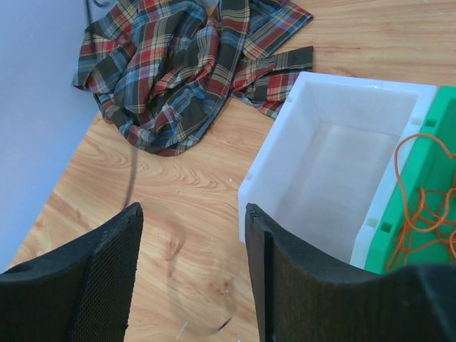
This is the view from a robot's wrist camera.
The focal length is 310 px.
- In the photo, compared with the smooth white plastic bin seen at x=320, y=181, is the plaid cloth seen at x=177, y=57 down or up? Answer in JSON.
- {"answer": "up"}
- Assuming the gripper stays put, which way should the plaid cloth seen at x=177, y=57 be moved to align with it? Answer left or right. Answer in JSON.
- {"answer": "right"}
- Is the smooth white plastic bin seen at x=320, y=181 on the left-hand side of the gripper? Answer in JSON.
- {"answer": false}
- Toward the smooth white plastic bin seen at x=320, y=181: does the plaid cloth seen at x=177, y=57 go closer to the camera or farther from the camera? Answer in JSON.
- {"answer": "closer"}
